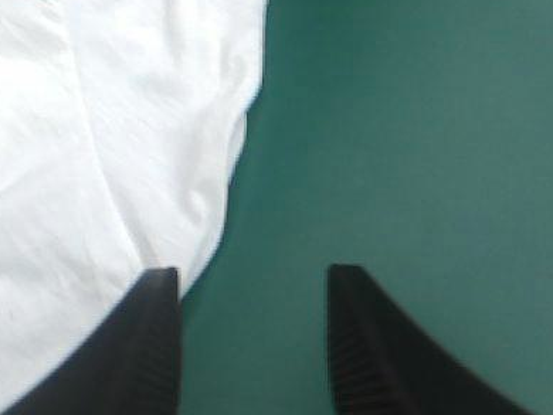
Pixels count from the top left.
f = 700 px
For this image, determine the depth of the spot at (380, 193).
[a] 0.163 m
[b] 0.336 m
b
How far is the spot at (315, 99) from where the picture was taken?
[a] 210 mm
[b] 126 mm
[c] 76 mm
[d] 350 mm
d
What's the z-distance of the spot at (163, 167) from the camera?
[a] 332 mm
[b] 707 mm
a
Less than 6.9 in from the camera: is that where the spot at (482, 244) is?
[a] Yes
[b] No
b
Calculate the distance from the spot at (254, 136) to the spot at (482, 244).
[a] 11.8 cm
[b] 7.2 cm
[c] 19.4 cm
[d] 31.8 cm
a
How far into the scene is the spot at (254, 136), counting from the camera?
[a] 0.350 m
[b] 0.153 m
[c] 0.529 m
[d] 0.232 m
a
